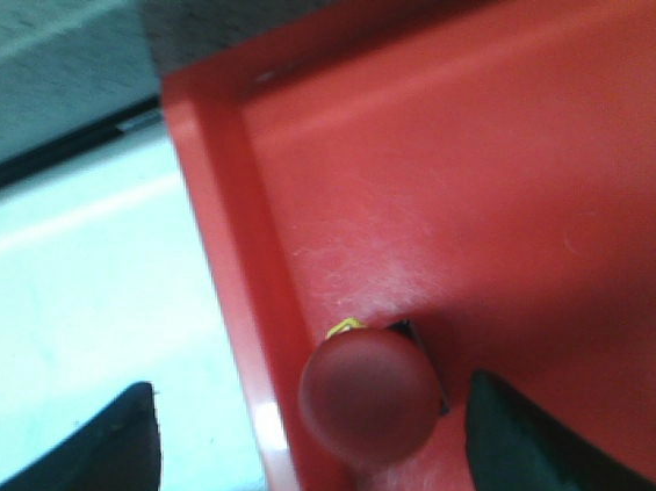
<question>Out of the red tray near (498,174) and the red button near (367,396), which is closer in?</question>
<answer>That's the red button.</answer>
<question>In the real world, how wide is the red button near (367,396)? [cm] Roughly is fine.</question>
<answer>It measures about 4 cm.</answer>
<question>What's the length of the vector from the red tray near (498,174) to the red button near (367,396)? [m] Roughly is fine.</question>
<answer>~0.12 m</answer>
